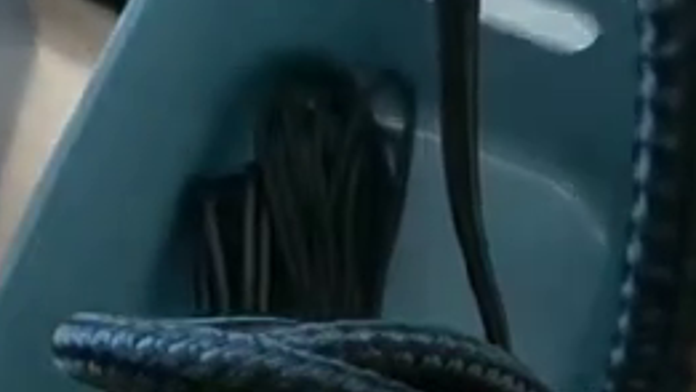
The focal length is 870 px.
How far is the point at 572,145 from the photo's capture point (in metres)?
0.248

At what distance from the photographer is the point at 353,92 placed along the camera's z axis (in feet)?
0.821

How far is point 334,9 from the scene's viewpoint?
23.6 cm

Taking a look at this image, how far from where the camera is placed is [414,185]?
0.258m

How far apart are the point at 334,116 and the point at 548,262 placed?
7.5 cm

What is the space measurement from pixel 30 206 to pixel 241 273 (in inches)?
2.72

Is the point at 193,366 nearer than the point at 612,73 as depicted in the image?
Yes

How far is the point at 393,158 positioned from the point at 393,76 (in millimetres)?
23

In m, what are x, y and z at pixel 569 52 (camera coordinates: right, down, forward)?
(0.056, -0.036, 0.218)

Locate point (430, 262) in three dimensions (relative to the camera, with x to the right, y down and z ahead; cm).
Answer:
(2.5, 2.0, 25.8)

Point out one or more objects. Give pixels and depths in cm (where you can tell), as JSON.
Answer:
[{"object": "bin", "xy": [228, 62], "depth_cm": 23.7}, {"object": "black braided cable", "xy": [665, 140]}]

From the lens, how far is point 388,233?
24.5 centimetres

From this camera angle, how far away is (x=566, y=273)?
0.827 ft

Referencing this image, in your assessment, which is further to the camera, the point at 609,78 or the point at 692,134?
the point at 609,78

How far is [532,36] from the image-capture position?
22.0cm

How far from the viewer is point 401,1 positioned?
229 millimetres

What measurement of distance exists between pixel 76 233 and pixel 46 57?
121 millimetres
